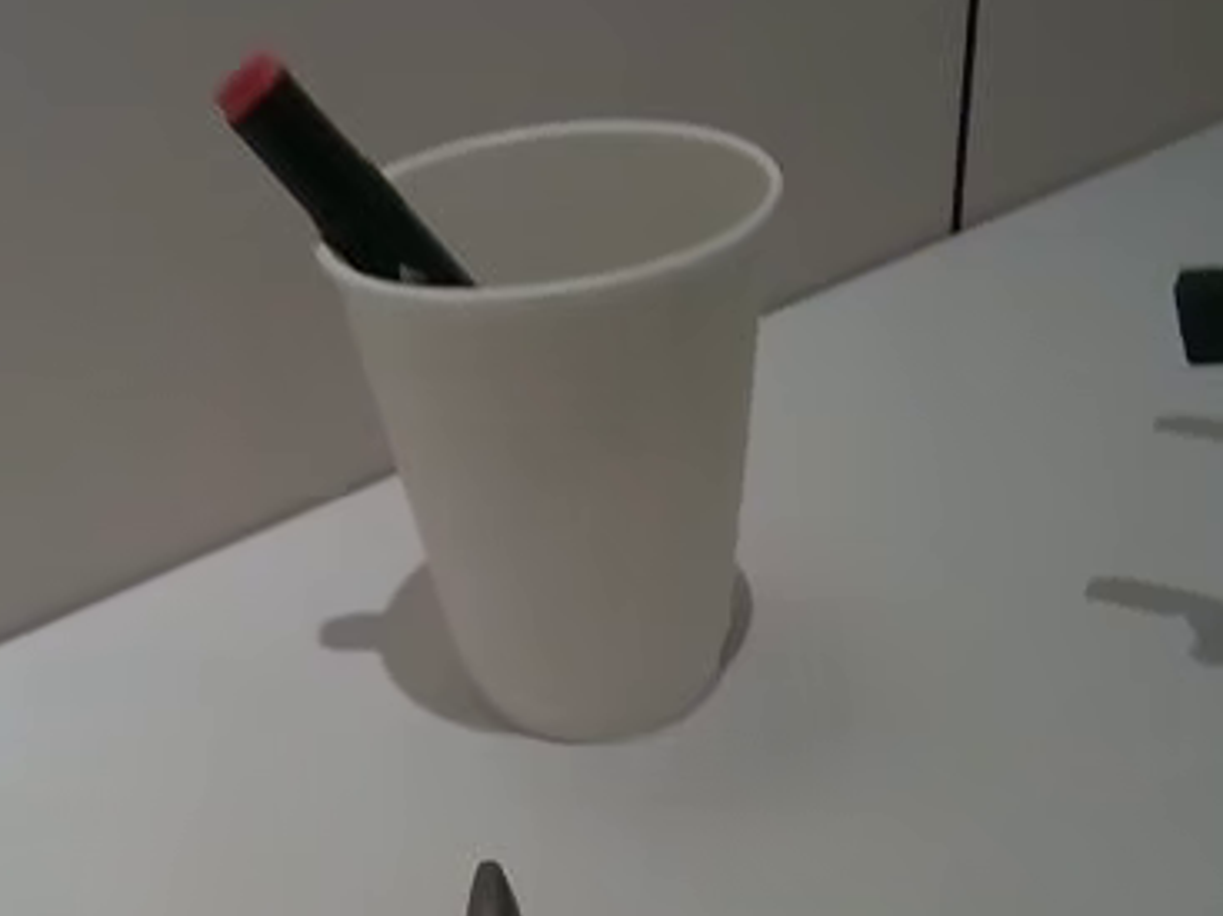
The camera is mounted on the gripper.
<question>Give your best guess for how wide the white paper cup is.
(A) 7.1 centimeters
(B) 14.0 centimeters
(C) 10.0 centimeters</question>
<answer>A</answer>
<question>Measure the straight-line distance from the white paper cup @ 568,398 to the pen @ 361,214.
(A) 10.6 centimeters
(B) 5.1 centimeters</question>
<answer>B</answer>
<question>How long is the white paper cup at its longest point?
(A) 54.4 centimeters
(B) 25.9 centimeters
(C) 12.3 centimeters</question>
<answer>C</answer>
